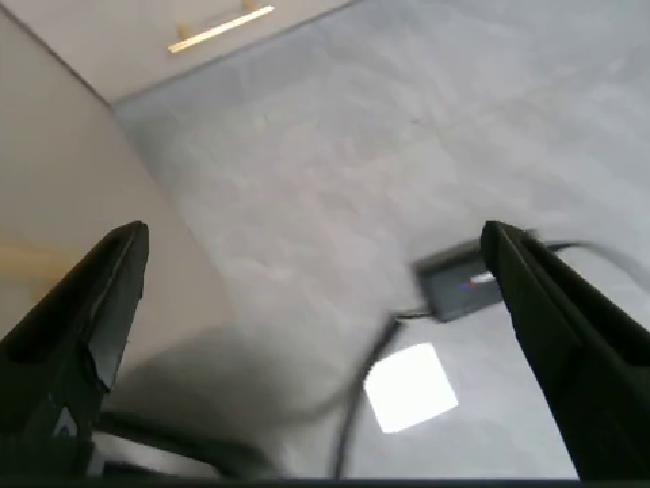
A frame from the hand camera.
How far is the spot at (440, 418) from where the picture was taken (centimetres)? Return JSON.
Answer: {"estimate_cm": 78}
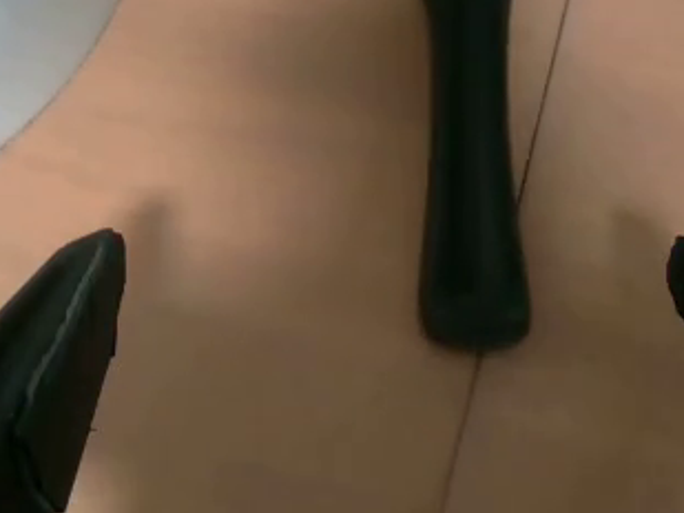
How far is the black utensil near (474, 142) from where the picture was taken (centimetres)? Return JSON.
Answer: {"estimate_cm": 17}
